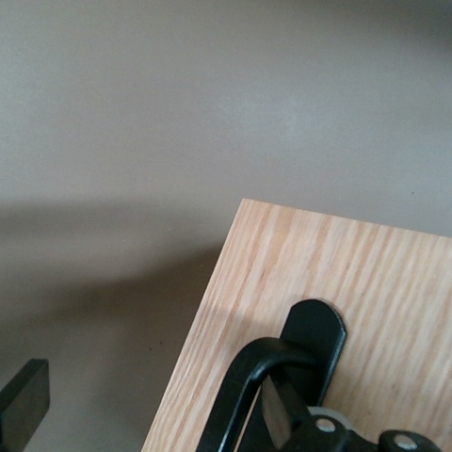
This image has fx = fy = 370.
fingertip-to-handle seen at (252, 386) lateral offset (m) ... right 0.04
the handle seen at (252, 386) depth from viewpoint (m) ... 0.14
